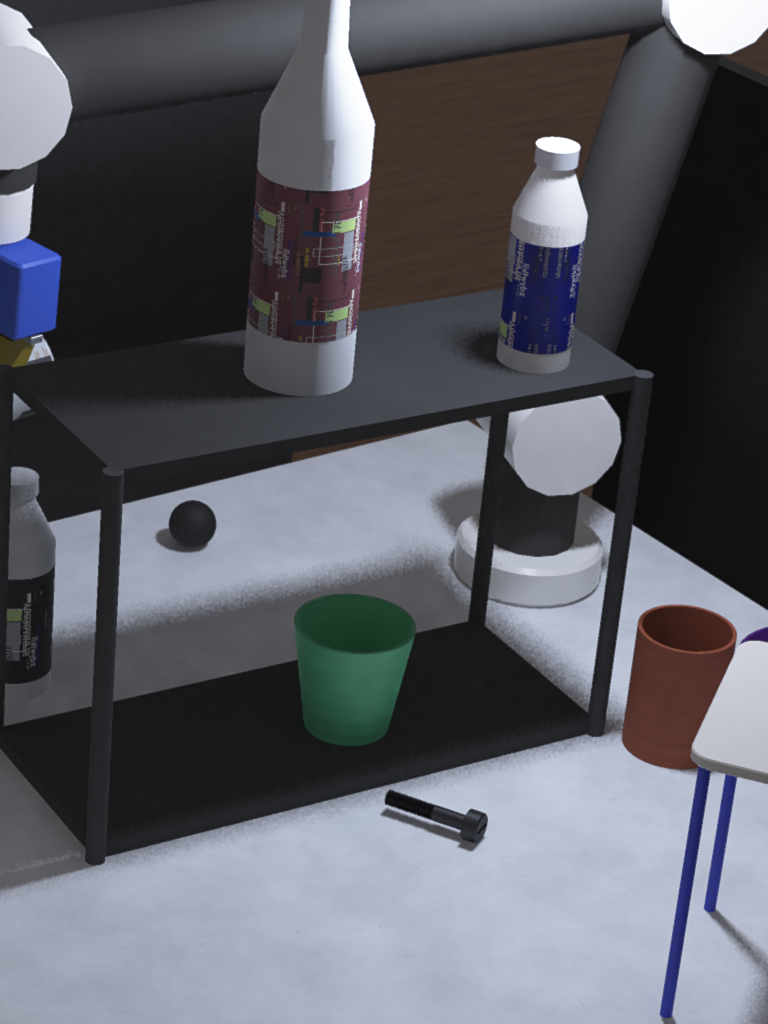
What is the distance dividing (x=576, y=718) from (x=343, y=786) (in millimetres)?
210

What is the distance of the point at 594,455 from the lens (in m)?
2.334

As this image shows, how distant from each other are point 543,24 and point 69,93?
36.4cm

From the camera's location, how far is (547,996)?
1.906 metres

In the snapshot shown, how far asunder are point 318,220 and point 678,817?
0.522 m

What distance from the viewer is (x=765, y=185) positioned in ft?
8.417

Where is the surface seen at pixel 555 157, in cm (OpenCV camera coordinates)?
(11.8, -24.4, 199.7)

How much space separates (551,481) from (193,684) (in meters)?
0.345

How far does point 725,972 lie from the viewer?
1947 millimetres

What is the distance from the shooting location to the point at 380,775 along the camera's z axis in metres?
2.111

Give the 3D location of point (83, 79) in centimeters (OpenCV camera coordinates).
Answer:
(-21.4, -30.8, 207.0)

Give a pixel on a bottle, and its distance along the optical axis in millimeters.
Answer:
(29, 591), 2140 millimeters

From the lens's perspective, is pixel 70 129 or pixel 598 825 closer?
pixel 598 825

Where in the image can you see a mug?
[674, 681]

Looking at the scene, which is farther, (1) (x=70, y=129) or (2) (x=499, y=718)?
(1) (x=70, y=129)

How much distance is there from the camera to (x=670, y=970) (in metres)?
1.879

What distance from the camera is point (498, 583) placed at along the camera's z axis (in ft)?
7.780

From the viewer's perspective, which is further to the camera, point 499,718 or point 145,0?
point 145,0

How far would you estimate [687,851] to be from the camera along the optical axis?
1839 mm
